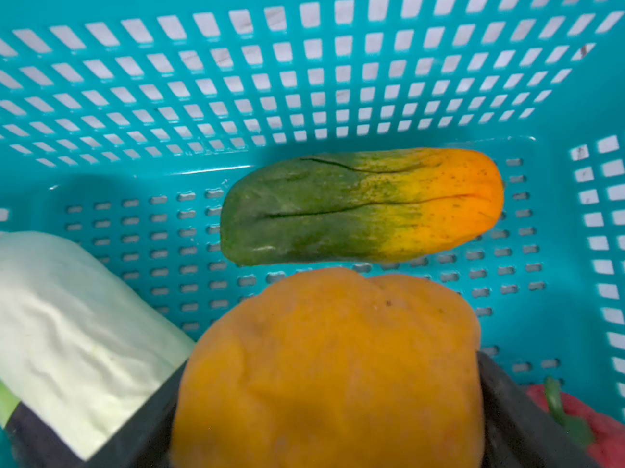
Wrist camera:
Prompt: Reading the photo right to left like a line of Arabic text, do you come to the teal basket at x=100, y=70 before or after the photo's centre?
Response: after

Prompt: In a horizontally flipped, selfie-style version of this photo, is the teal basket at x=100, y=70 on the left or right?
Response: right

